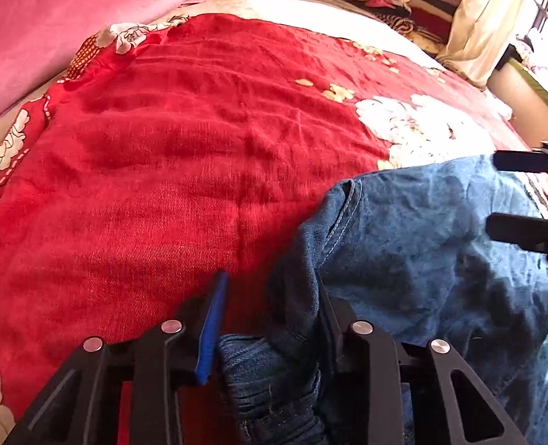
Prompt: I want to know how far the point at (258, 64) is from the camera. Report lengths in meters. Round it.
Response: about 0.26 meters

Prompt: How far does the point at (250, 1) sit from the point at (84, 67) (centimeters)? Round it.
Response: about 67 centimeters

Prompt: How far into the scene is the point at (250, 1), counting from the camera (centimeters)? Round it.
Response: about 61 centimeters

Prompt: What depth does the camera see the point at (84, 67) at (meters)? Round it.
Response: about 0.21 meters

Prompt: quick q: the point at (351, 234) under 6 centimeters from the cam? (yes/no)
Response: no

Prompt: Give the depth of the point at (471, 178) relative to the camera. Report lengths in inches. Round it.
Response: about 8 inches

